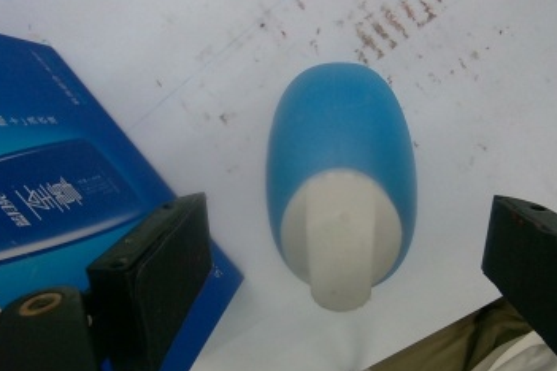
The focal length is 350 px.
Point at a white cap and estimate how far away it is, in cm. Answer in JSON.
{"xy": [341, 224], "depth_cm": 8.3}
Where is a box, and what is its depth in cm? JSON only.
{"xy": [70, 186], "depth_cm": 19.9}
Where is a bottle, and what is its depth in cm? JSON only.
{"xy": [341, 183], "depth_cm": 8.9}
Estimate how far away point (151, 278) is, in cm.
7.0
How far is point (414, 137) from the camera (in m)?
0.266
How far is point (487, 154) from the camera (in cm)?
26.6
